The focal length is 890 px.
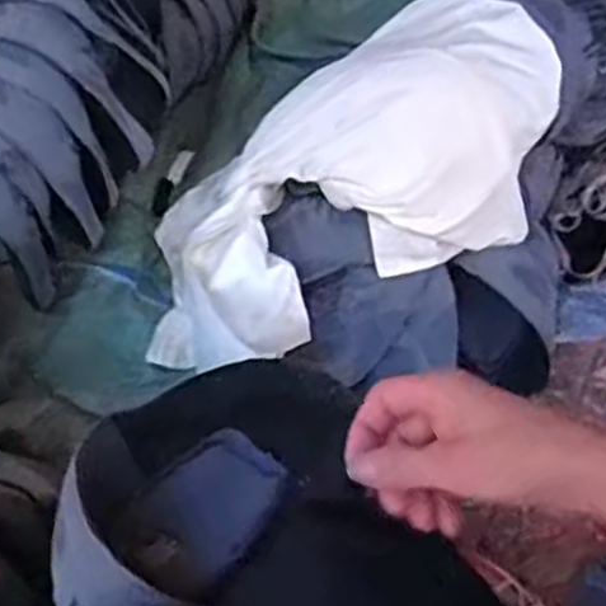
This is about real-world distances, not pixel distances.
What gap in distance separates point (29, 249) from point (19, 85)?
0.181 meters

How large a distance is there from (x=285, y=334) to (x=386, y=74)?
27.2 centimetres

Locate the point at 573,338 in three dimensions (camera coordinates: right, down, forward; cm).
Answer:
(30.1, 3.9, 99.0)

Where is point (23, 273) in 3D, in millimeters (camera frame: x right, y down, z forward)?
(-311, -33, 997)

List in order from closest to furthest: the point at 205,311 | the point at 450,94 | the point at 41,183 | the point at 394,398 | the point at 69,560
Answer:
the point at 394,398
the point at 69,560
the point at 450,94
the point at 205,311
the point at 41,183

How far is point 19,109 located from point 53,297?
220 mm

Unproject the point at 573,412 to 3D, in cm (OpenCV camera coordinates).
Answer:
(28.8, 11.6, 95.2)

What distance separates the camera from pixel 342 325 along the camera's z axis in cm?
90.1

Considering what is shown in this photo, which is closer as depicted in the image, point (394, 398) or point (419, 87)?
point (394, 398)

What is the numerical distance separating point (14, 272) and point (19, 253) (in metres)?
0.043

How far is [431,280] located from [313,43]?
0.554m

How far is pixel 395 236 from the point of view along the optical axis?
0.844 m

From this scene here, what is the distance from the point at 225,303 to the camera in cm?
86.8

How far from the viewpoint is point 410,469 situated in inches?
17.10

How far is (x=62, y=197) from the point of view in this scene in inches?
38.26

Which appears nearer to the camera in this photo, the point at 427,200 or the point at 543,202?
the point at 427,200

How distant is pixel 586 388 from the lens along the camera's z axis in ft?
3.149

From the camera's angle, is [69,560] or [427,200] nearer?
[69,560]

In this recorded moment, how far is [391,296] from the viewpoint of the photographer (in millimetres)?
886

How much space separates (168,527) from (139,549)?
0.025 meters

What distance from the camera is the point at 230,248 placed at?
0.923m

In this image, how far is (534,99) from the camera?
0.804 meters

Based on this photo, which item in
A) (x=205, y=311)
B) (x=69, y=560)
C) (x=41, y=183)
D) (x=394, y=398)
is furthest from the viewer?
(x=41, y=183)
